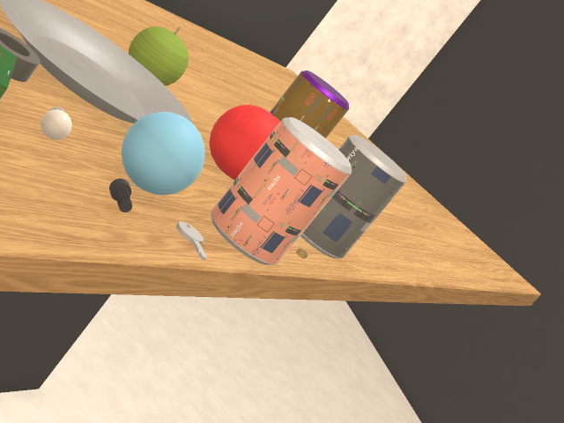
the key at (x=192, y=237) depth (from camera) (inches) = 30.7
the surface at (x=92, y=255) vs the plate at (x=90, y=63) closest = surface at (x=92, y=255)
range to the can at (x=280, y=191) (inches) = 32.3
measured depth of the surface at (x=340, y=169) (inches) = 32.4
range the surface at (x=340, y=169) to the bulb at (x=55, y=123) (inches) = 9.2
